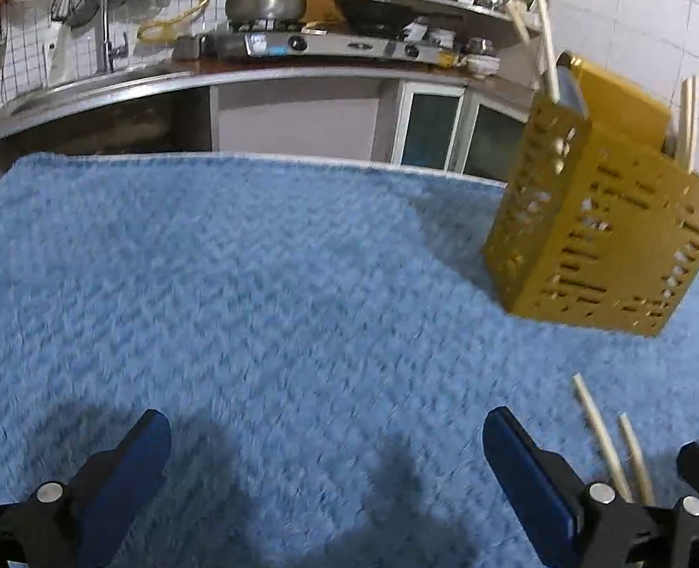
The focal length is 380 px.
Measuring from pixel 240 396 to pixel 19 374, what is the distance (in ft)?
0.405

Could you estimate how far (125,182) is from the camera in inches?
11.75

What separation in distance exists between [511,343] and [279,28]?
1.112 meters

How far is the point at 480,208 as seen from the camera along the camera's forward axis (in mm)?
337

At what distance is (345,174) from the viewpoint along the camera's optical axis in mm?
346

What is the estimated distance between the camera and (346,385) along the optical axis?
0.561ft

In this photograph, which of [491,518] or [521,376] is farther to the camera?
[521,376]

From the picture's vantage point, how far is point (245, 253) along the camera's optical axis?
0.776ft

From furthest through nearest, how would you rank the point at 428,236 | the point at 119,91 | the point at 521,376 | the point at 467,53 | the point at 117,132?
the point at 467,53, the point at 117,132, the point at 119,91, the point at 428,236, the point at 521,376

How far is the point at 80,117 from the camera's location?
66.8cm

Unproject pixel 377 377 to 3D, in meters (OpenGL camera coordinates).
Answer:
(0.014, -0.044, -0.178)

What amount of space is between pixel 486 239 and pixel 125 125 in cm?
87.5

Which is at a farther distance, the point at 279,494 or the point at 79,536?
the point at 279,494

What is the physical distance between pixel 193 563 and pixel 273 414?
0.072m

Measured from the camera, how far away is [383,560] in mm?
111

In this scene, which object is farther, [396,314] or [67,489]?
[396,314]

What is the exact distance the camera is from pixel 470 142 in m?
1.314

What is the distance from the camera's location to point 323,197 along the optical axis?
308 mm

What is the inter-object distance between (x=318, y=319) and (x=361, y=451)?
0.254ft

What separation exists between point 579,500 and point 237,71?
96.0 cm

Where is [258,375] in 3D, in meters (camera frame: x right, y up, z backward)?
(-0.041, -0.042, -0.169)

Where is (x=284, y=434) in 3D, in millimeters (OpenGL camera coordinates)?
(-26, -62, -148)

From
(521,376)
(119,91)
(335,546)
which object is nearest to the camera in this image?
(335,546)
